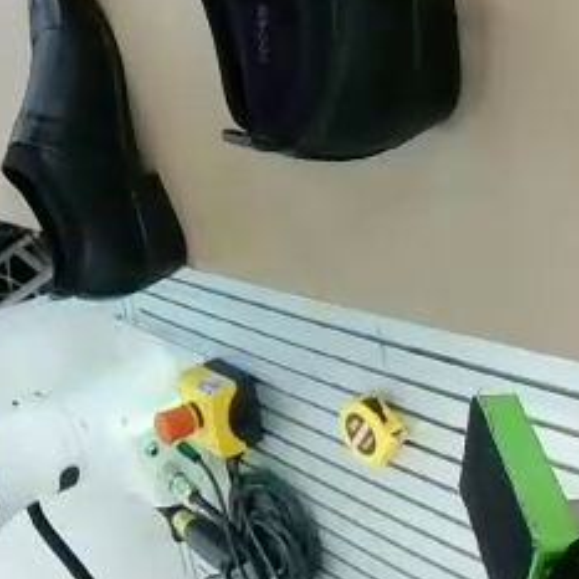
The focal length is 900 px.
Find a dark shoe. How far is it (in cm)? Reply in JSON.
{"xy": [103, 209], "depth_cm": 63.0}
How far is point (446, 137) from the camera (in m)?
0.414
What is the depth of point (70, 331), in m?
2.268
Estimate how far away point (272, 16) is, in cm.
35.9
